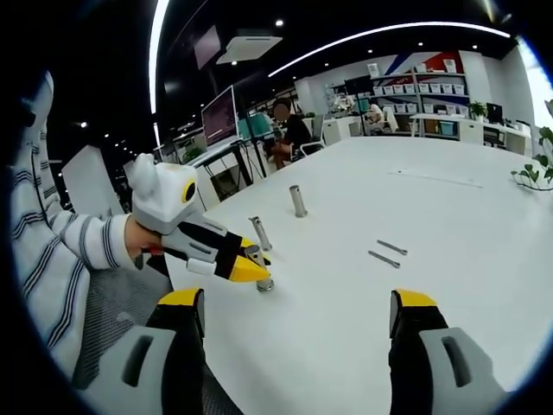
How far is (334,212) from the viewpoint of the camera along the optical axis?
14.07 inches

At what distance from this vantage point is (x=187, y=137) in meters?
4.473

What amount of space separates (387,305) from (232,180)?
7.582ft

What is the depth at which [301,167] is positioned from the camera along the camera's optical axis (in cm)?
71.2

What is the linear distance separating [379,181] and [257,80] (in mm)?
1788

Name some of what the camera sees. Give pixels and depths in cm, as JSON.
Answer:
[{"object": "person", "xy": [289, 130], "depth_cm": 214.6}]

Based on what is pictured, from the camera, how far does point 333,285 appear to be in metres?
0.208

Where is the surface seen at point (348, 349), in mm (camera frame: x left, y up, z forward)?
(-57, -132, 131)

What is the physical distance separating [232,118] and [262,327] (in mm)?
725

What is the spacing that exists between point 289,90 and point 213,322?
6.545 metres

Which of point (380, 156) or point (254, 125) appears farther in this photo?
point (254, 125)

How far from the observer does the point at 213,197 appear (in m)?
1.789

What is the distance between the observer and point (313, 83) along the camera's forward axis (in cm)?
490.3

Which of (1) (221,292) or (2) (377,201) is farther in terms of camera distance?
(2) (377,201)

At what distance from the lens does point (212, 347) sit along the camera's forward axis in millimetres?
162

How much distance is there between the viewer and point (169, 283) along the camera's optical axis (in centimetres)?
30.1

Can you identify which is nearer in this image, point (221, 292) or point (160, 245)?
point (160, 245)

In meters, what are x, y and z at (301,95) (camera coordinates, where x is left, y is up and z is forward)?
(-0.448, 3.796, 5.126)
